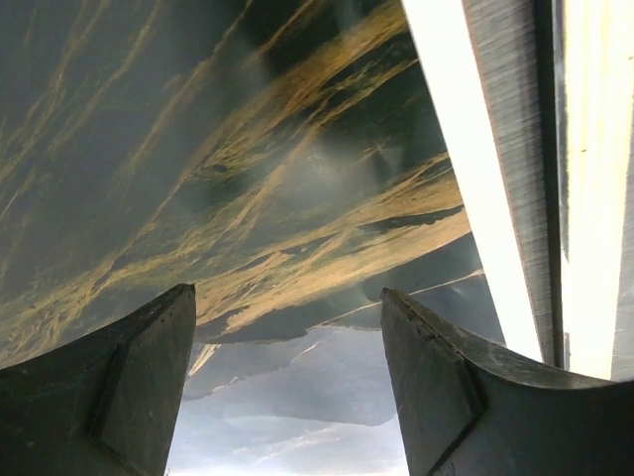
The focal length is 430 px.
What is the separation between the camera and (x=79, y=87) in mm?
125

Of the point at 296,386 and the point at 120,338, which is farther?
the point at 296,386

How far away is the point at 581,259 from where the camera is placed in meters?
0.149

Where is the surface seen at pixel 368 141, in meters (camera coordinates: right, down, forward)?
(0.016, -0.030, 0.135)

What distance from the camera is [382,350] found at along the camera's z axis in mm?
210

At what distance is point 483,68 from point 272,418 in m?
0.226

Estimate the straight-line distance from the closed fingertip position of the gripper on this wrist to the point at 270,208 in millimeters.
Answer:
30

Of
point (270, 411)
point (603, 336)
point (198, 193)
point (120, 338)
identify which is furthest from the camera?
point (270, 411)

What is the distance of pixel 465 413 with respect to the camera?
0.259ft

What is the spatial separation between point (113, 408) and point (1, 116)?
110 mm

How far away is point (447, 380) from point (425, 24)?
8.7 centimetres

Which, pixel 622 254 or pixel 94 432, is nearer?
pixel 94 432

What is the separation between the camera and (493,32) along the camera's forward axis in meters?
0.113

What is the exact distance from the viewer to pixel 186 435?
287 mm

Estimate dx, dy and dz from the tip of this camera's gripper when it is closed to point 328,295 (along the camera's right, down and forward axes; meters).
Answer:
(0.015, 0.006, 0.035)

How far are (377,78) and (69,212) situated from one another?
0.123m

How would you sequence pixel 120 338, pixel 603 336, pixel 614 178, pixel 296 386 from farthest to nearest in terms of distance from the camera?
pixel 296 386 > pixel 603 336 > pixel 614 178 > pixel 120 338

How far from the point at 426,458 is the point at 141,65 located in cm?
12.8

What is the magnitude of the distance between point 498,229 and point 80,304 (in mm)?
186

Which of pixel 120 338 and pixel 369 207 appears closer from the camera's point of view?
pixel 120 338

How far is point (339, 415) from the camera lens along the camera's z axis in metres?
0.255

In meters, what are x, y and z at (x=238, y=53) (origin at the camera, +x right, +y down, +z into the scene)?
(-0.022, -0.051, 0.118)

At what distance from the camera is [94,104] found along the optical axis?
12.9 centimetres

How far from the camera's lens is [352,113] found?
0.129m

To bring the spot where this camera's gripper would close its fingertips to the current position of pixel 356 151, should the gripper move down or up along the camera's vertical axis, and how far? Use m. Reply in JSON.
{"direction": "up", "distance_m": 0.046}

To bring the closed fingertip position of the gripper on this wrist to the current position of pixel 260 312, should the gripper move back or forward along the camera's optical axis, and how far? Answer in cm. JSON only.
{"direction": "forward", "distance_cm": 4.6}

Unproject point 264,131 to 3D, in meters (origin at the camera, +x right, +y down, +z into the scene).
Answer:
(-0.017, -0.033, 0.133)
